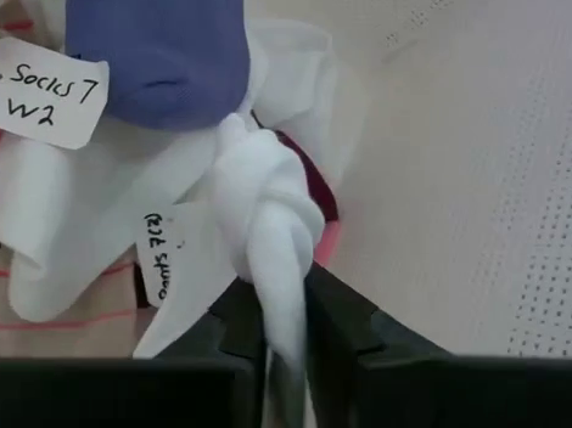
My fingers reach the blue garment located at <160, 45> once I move 39 mm to the left, 61 mm up and 53 mm forward.
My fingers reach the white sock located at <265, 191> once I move 5 mm to the left, 29 mm up and 12 mm back.
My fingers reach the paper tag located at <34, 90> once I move 73 mm to the left, 48 mm up and 28 mm forward.
